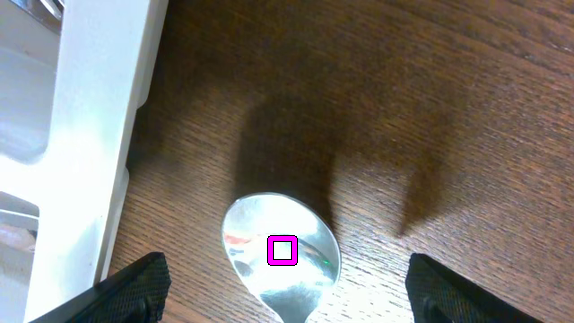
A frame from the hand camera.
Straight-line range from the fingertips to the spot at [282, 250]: 1.4 centimetres.
